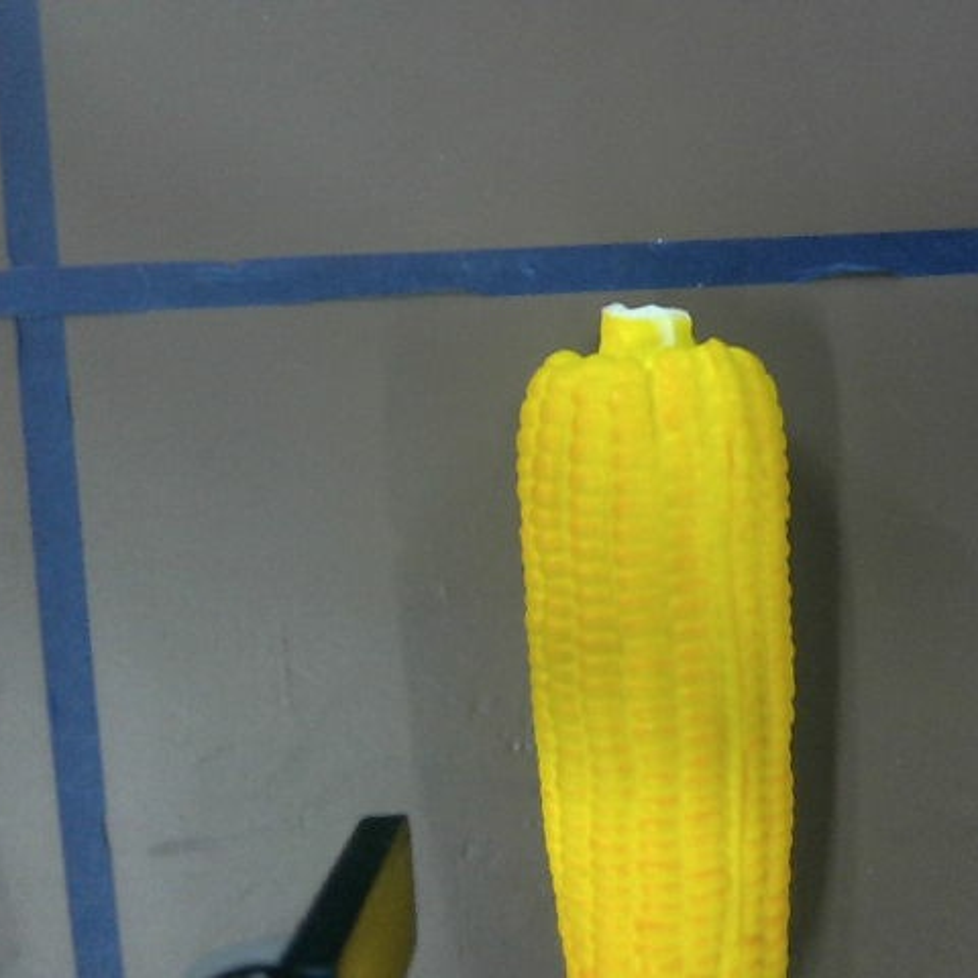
1. What's the left-right separation from the fingertips to the corn at column 653, row 453? Report lengths in inches.
Left: 0.3 inches.
2. Along the viewing direction, how far away is the corn at column 653, row 453?
1) 10.7 inches
2) 6.3 inches
3) 18.2 inches
2
3. From the end effector's own viewpoint, up or down to point at the corn at column 653, row 453?
1) down
2) up
2
